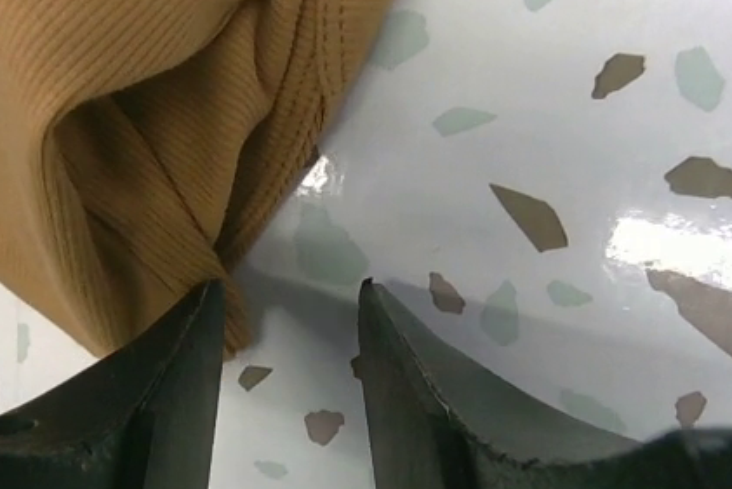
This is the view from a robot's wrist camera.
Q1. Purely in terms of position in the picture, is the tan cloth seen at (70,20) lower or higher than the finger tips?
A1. Higher

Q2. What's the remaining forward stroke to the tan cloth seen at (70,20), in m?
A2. 0.014m

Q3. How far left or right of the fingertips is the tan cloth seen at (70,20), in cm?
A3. Left: 3.5cm

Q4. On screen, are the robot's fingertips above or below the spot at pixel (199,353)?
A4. Above

